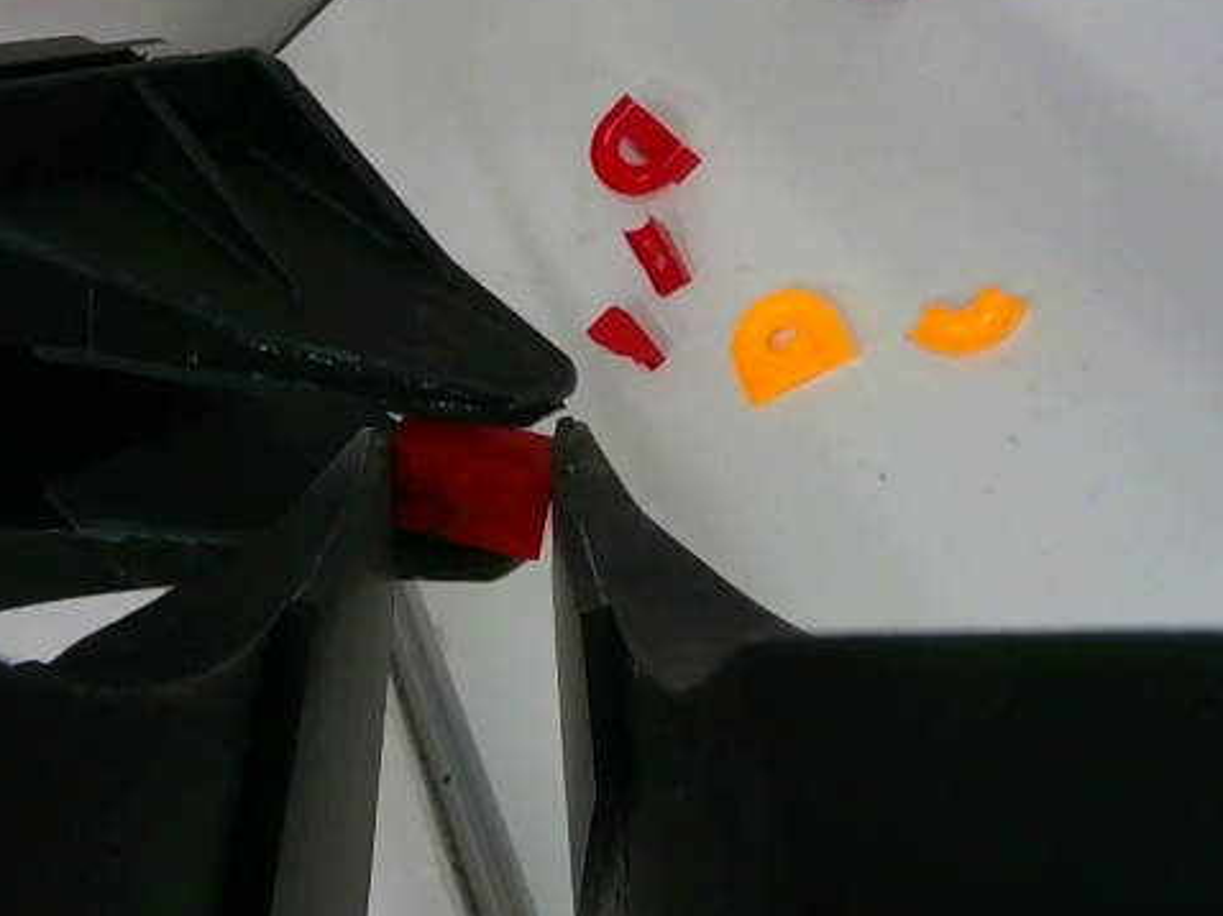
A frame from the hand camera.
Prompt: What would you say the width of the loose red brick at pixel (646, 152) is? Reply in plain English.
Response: 46 millimetres

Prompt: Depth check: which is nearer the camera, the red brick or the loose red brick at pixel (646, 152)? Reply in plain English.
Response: The red brick is closer.

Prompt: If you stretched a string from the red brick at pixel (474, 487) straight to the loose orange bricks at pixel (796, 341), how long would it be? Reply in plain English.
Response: approx 304 millimetres

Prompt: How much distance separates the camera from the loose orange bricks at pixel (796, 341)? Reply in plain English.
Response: It's 418 millimetres away.

